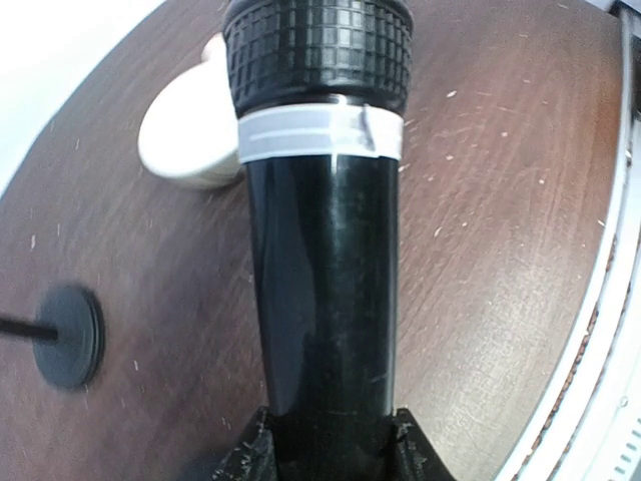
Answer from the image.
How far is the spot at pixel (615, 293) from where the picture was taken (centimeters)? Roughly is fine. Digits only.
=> 21
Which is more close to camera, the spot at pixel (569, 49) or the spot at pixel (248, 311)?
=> spot at pixel (248, 311)
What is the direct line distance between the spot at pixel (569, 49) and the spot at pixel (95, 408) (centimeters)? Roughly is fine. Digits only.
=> 65
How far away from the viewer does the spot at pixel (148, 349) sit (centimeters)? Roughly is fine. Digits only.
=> 25
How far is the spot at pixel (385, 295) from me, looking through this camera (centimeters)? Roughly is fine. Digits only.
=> 7
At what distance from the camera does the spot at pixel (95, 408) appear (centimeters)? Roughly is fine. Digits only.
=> 24
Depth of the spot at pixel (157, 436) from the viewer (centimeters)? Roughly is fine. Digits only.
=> 23
